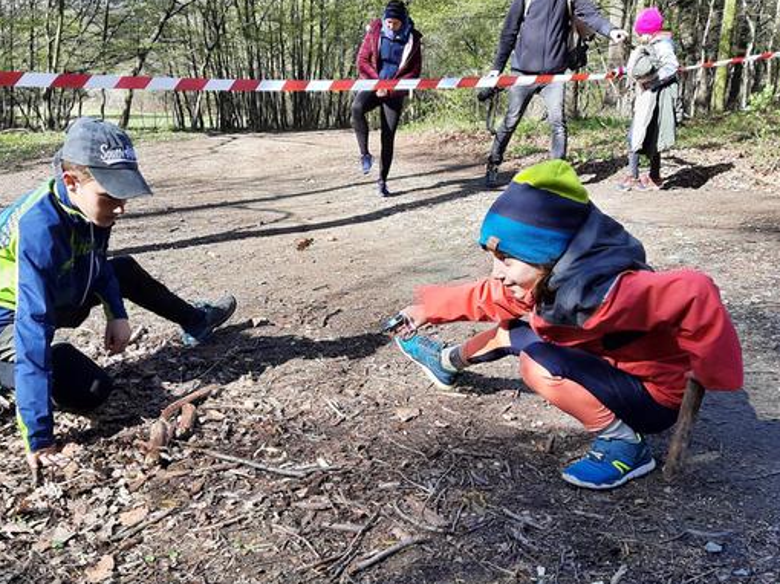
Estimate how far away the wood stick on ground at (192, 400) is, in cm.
338.7
